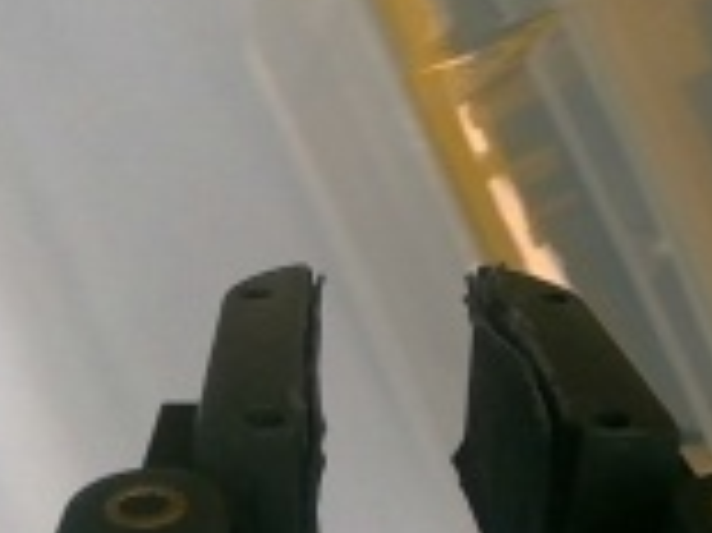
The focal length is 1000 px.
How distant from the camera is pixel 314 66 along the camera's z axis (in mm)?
331

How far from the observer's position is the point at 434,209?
13.18 inches

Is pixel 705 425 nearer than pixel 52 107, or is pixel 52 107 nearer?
pixel 705 425

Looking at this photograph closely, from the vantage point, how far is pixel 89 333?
0.998 ft

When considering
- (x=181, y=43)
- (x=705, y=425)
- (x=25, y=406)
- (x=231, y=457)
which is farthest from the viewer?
(x=181, y=43)

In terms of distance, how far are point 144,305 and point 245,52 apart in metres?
0.088

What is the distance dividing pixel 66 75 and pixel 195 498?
0.262 metres

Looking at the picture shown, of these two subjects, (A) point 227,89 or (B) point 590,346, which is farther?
(A) point 227,89

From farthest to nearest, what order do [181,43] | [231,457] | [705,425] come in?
[181,43] > [705,425] > [231,457]

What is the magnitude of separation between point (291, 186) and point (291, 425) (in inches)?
9.77

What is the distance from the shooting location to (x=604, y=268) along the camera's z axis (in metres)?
0.275

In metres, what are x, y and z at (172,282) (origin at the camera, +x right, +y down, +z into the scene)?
(-0.058, 0.005, 0.312)

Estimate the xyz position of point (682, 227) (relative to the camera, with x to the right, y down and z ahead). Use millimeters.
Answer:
(70, -8, 218)

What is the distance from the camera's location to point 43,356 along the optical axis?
300mm

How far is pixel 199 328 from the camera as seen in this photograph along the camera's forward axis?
0.312 metres

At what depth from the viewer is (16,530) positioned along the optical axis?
0.292 metres

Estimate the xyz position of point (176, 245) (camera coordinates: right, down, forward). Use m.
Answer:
(-0.057, -0.006, 0.314)

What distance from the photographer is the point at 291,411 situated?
8.3 centimetres

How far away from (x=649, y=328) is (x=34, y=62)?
199mm

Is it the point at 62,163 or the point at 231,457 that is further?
the point at 62,163

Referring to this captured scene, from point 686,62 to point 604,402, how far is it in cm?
13.5

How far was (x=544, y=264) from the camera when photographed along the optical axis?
1.007 ft

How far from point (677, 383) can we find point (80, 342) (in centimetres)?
17.3
